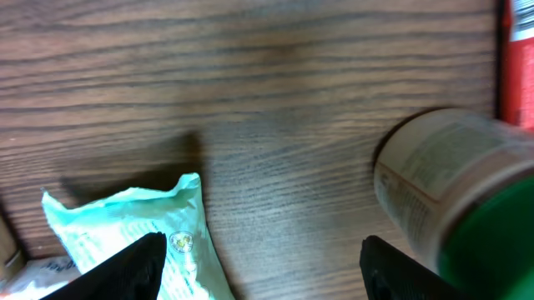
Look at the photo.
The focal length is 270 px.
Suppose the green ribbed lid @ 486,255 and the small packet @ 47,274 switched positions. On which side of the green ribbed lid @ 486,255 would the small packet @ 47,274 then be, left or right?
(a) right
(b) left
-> a
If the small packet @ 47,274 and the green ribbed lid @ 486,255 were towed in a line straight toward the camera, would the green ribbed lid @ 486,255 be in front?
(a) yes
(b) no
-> a
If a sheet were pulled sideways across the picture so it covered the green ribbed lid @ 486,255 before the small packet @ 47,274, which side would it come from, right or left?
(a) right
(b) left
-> a
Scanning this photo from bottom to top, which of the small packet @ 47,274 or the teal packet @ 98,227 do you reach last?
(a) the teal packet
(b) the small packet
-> a
